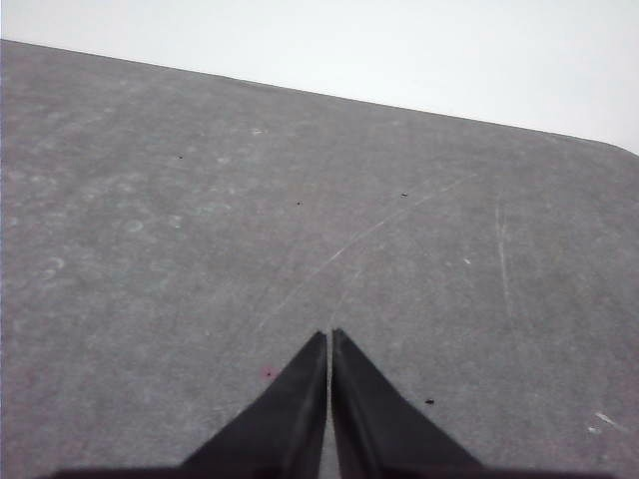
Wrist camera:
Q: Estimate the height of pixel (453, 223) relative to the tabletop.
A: 0 mm
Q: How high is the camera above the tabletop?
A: 204 mm
